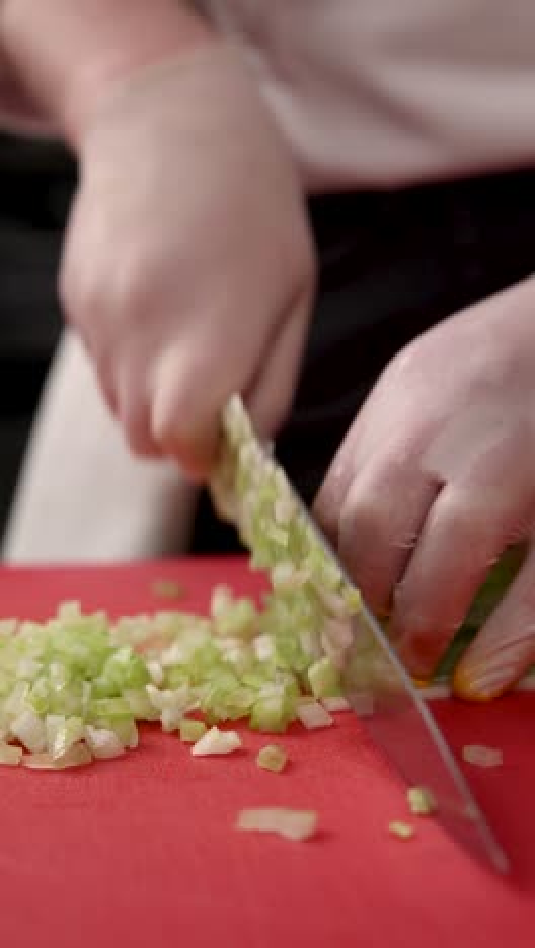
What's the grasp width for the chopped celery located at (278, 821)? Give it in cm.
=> 0.7cm, roughly.
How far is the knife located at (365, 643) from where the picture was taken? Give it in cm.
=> Depth: 65.0cm.
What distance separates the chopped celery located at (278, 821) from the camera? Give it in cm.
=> It's roughly 62.0cm from the lens.
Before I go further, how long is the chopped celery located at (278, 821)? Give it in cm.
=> I'd guess 2.1cm.
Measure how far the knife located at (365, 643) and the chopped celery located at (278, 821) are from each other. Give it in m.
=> About 0.059m apart.
